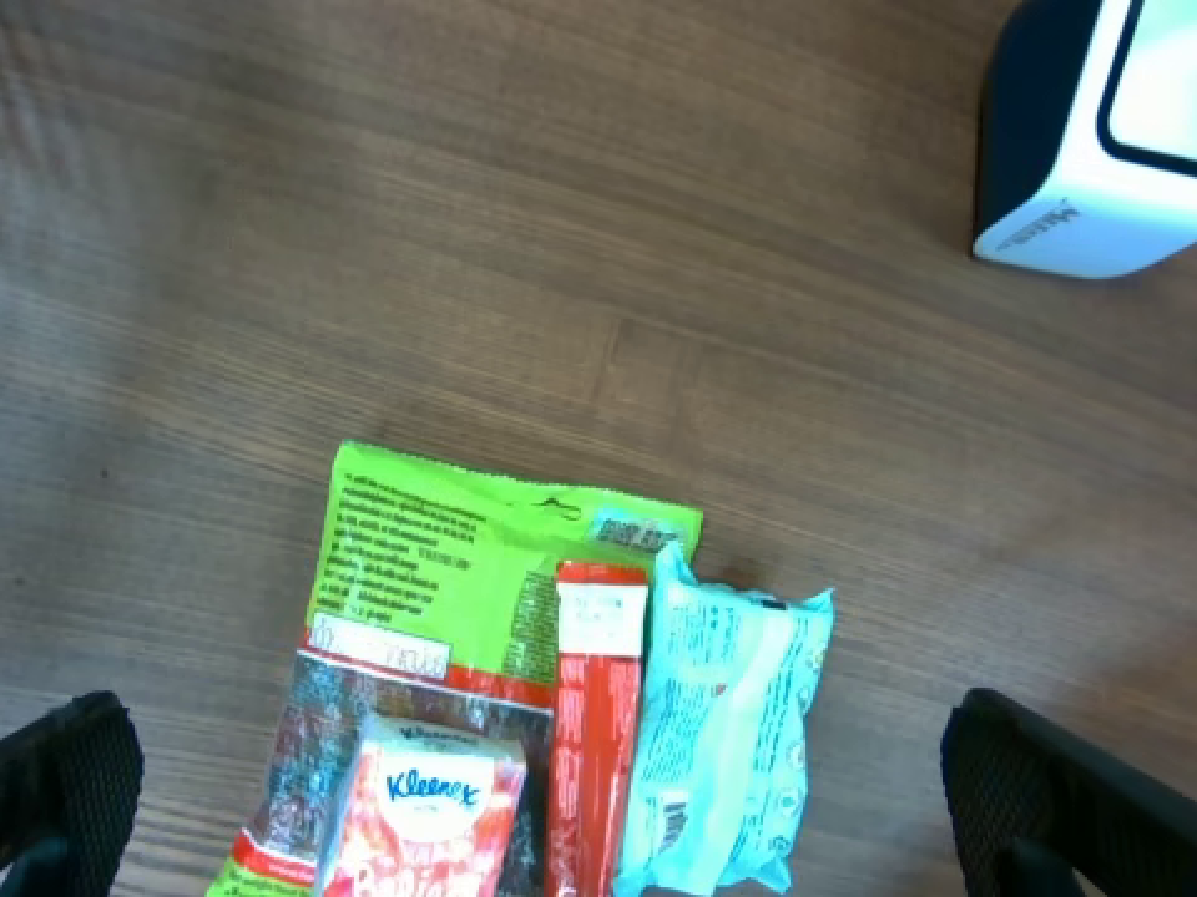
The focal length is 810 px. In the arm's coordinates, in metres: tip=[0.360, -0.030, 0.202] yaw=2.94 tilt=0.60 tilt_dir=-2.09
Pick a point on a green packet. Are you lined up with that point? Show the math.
Green packet: at (447, 536)
Spot straight below the gripper: (424, 605)
Gap right in the picture ≈ 0.009 m
Gap up in the picture ≈ 0.023 m
Picture right, in the arm's axes = (cos(yaw), sin(yaw)) = (cos(2.94), sin(2.94)) = (-0.980, 0.200)
Picture up, in the arm's axes = (-sin(yaw), cos(yaw)) = (-0.200, -0.980)
Move = gap right × picture right + gap up × picture up = 0.009 × (-0.980, 0.200) + 0.023 × (-0.200, -0.980) = (-0.013, -0.021) m
Goal = tip + move = (0.360, -0.030) + (-0.013, -0.021) = (0.347, -0.051) m
Length of the move = √((-0.013)² + (-0.021)²) = 0.025 m
Lined up (within 0.02 m)? 0.025 ≥ 0.02, so no
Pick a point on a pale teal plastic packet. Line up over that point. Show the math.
Pale teal plastic packet: at (719, 798)
Spot straight below the gripper: (424, 605)
Gap right in the picture ≈ 0.108 m
Gap up in the picture ≈ -0.070 m
Picture right, in the arm's axes = (cos(yaw), sin(yaw)) = (cos(2.94), sin(2.94)) = (-0.980, 0.200)
Picture up, in the arm's axes = (-sin(yaw), cos(yaw)) = (-0.200, -0.980)
Move = gap right × picture right + gap up × picture up = 0.108 × (-0.980, 0.200) + (-0.070) × (-0.200, -0.980) = (-0.092, 0.090) m
Goal = tip + move = (0.360, -0.030) + (-0.092, 0.090) = (0.268, 0.060) m
Length of the move = √((-0.092)² + 0.090²) = 0.129 m
Lined up before the move (within 0.02 m)? 0.129 ≥ 0.02, so no
